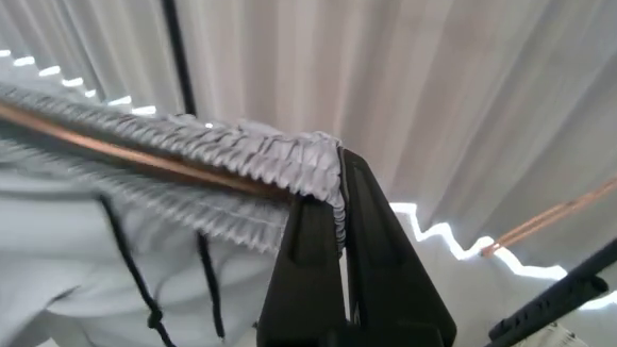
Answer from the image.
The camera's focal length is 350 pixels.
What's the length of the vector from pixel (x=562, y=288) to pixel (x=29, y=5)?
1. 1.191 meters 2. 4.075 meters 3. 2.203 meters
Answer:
3
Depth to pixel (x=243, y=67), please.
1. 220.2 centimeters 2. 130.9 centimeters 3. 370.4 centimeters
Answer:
2
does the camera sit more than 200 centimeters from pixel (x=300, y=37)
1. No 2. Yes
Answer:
1
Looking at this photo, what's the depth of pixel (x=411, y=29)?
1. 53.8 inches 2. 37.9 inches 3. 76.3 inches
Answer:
2
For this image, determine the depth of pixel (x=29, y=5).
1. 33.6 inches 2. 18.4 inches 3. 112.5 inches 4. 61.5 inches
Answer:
4
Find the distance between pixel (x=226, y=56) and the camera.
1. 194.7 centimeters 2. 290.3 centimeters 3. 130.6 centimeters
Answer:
3
